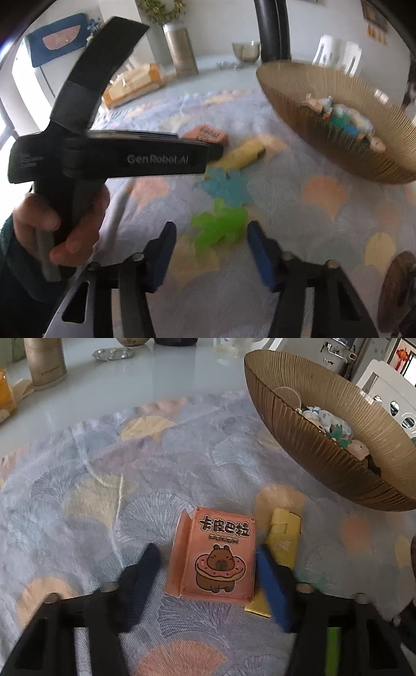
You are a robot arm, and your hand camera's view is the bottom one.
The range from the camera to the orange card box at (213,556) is 4.4 inches.
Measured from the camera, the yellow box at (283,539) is 5.2 inches away.
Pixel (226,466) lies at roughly 6.8 inches from the camera.
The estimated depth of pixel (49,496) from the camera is 5.0 inches.
